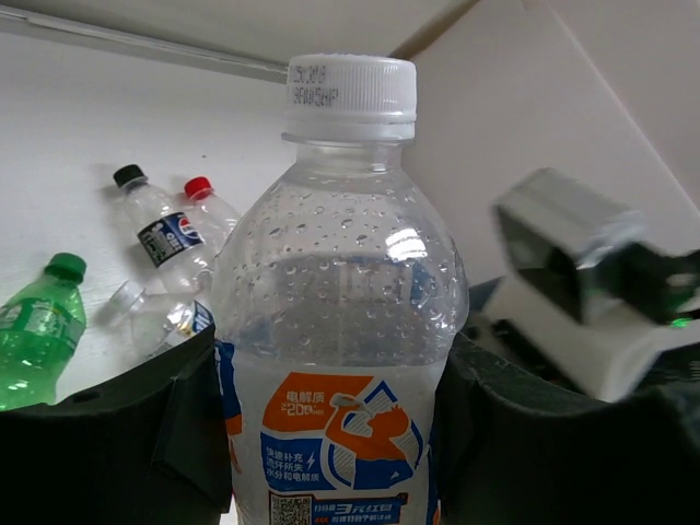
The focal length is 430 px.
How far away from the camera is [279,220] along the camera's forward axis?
0.094 meters

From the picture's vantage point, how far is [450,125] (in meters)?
0.889

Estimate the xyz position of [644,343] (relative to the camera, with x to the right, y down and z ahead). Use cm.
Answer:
(9.3, 2.4, 13.5)

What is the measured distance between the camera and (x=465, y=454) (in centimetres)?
8.0

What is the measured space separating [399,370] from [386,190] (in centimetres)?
4.0

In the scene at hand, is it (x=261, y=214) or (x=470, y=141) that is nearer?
(x=261, y=214)

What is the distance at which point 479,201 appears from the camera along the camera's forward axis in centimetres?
88.1

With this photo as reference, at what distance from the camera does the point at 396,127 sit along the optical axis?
0.306 feet

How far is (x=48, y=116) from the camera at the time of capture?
453 mm

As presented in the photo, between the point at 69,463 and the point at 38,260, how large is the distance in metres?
0.436

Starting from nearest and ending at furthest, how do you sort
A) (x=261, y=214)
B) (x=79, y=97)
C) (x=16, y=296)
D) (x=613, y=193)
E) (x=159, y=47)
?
(x=261, y=214)
(x=16, y=296)
(x=79, y=97)
(x=159, y=47)
(x=613, y=193)

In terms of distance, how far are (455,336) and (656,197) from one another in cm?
78.6

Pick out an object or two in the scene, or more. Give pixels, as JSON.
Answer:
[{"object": "clear plastic bottle", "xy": [339, 273]}]

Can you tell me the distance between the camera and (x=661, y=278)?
117 millimetres

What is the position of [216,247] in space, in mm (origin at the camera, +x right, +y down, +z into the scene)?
(-159, -24, 497)

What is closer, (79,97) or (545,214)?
(545,214)

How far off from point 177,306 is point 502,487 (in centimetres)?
40.1

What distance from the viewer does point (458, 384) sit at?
83 millimetres
